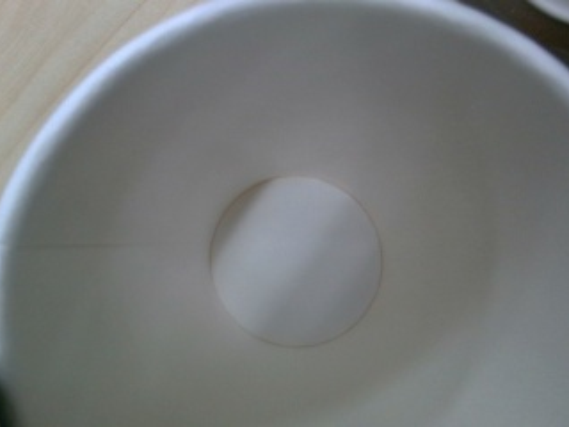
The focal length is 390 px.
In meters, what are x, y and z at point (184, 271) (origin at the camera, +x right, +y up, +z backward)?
(-0.026, -0.015, -0.097)

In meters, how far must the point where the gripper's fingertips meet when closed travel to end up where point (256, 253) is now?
0.014

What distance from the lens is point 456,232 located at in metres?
0.083

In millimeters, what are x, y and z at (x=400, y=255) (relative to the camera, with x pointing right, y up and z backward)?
(30, -11, -102)

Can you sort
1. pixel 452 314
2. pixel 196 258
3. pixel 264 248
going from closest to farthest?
pixel 452 314 < pixel 196 258 < pixel 264 248

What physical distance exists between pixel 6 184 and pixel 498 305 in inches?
6.37

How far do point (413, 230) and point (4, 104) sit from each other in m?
0.152

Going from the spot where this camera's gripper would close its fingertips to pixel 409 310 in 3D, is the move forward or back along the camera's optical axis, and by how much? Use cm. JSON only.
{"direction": "back", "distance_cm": 2.1}

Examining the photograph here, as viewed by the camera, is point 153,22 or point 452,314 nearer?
point 452,314

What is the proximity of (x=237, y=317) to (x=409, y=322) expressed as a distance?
54 mm

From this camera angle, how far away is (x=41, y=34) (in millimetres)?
140

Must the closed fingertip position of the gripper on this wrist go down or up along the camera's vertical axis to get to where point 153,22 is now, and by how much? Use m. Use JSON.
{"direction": "up", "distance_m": 0.079}

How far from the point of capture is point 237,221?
0.405 ft

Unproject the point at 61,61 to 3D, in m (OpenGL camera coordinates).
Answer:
(-0.085, 0.058, -0.140)

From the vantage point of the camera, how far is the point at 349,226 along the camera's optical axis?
0.399 ft

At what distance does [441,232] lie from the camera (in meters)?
0.086

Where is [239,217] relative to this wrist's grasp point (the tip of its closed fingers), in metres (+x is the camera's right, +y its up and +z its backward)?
(-0.014, 0.006, -0.010)

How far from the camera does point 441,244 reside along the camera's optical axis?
8.7 centimetres

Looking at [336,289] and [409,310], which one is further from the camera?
[336,289]

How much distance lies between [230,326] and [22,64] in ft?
0.416

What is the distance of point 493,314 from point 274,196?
0.069m

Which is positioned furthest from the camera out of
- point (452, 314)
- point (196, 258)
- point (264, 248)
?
point (264, 248)

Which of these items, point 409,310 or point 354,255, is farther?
point 354,255

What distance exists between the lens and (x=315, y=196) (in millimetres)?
123

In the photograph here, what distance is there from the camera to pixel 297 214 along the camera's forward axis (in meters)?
0.123

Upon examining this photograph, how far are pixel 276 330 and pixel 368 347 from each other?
0.113 feet

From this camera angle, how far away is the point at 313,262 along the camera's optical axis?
123 mm
